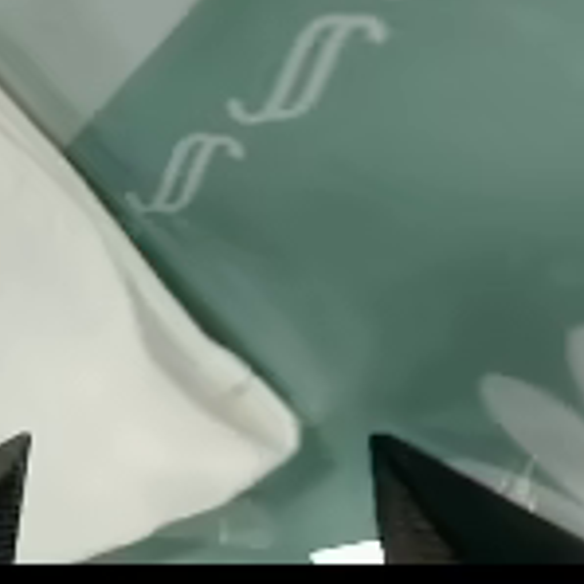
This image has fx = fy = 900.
The picture puts the surface at (217,440) at a depth of 22.1 centimeters.
Comparing how far the surface at (417,186) and the surface at (9,111) are from the camera, the nearer is the surface at (417,186).
Looking at the surface at (386,92) and the surface at (378,397), the one further back is the surface at (378,397).
Looking through the camera, the surface at (546,464) is about 17.1 centimeters away.
The estimated depth of the surface at (264,178) from the camera is 17.0 centimeters.
